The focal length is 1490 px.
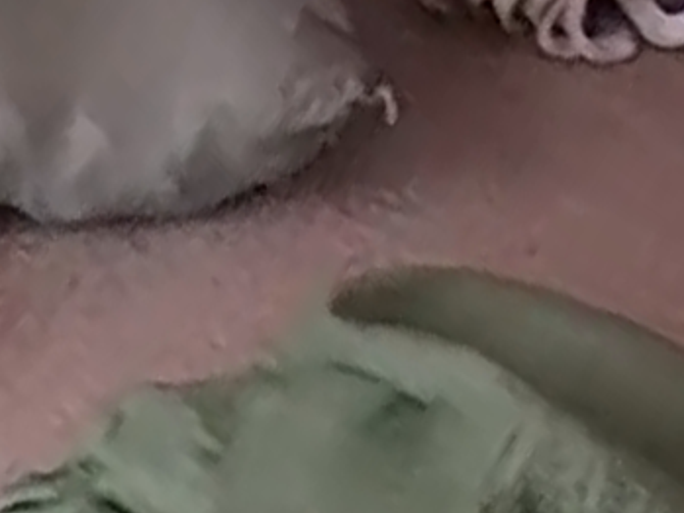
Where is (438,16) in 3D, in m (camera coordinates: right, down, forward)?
(0.111, -0.282, 1.779)

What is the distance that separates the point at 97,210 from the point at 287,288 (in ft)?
0.69

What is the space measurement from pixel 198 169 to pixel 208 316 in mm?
146

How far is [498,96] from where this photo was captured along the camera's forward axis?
1.80 m

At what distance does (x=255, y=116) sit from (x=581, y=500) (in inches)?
26.44

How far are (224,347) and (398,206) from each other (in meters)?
0.28

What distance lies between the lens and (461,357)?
2.635ft

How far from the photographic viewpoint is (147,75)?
138.4cm

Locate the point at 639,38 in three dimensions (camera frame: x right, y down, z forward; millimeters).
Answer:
(325, -239, 1676)

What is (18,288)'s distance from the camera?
136.5cm

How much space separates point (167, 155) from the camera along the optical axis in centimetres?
138.9

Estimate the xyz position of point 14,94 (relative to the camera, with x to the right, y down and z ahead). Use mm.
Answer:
(-319, -157, 1437)

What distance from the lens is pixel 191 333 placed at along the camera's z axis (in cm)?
131.6

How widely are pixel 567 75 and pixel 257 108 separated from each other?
513 millimetres

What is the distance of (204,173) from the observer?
138.9 centimetres

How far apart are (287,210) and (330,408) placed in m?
0.49

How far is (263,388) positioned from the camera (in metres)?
1.03

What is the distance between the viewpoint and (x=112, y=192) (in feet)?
4.65
